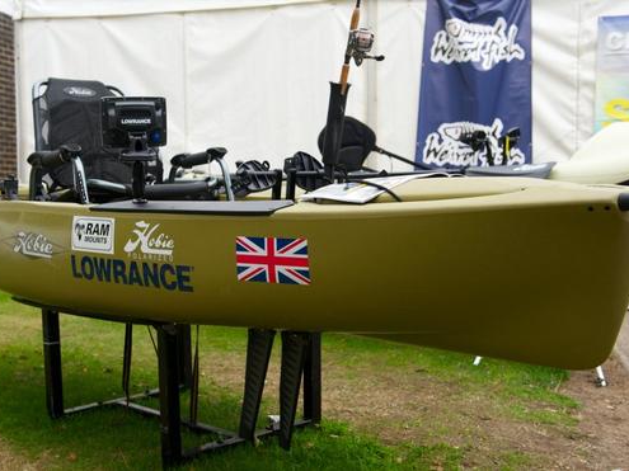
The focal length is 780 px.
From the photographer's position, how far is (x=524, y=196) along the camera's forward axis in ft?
6.68

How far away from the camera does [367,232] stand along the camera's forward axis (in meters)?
2.17

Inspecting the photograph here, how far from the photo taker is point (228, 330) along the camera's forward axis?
5.66m

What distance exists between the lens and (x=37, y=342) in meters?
5.19

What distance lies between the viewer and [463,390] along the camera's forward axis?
4.20 meters

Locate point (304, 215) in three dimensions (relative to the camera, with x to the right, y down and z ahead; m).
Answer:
(-0.03, -0.06, 2.23)

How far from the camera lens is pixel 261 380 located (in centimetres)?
294

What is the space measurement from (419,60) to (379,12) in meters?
0.59

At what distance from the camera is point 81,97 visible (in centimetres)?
418

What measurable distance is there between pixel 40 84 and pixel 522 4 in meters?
4.39

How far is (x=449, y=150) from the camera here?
7128 mm

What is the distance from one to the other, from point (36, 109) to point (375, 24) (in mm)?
3893

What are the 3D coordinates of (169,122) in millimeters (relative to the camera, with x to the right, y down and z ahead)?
(-1502, -1172, 8073)

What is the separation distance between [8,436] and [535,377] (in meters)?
2.79

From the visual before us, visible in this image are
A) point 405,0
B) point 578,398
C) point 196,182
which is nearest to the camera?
point 196,182

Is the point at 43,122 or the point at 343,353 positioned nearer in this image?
the point at 43,122

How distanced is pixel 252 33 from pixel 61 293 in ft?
17.3

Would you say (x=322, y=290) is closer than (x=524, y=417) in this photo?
Yes

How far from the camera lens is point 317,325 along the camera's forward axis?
7.77 feet

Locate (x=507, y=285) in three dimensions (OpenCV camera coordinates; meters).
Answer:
(0.52, 0.13, 2.11)

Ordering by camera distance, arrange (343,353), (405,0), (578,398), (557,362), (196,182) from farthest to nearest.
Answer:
1. (405,0)
2. (343,353)
3. (578,398)
4. (196,182)
5. (557,362)

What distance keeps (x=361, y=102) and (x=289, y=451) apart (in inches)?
187

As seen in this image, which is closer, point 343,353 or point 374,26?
point 343,353
